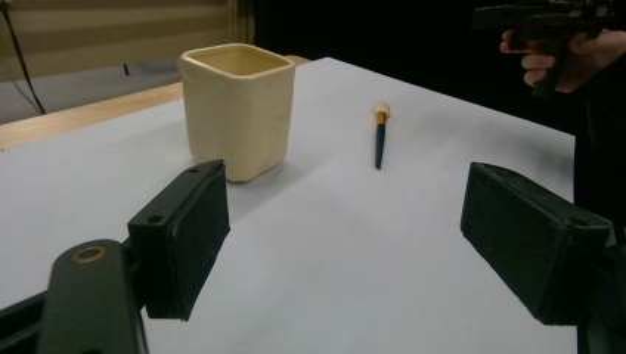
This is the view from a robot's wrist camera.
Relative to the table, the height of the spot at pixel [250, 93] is 9.8 cm.
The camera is 20.5 cm above the table.
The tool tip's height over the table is 13.9 cm.
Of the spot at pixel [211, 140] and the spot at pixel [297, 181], the spot at pixel [297, 181] is lower.
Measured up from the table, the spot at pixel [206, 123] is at 6.2 cm.
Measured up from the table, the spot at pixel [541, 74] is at 10.8 cm.
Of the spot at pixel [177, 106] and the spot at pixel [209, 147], the spot at pixel [177, 106] is lower.
